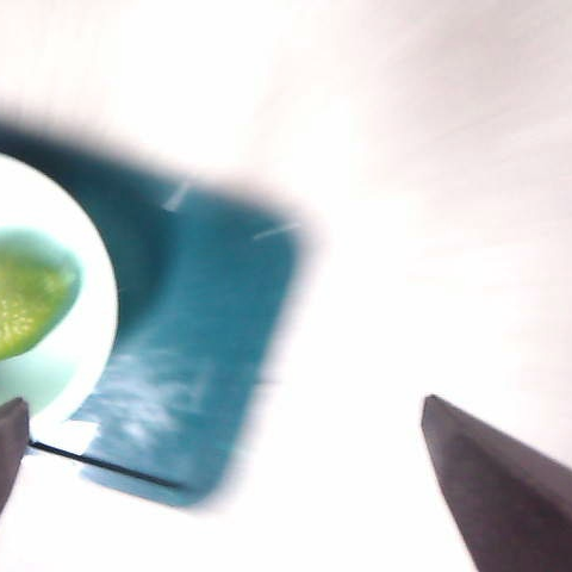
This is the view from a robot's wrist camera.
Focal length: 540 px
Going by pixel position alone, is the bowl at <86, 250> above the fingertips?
yes
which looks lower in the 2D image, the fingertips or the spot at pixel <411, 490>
the spot at pixel <411, 490>
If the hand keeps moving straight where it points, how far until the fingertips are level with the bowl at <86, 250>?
roughly 0.131 metres
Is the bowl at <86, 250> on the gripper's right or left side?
left
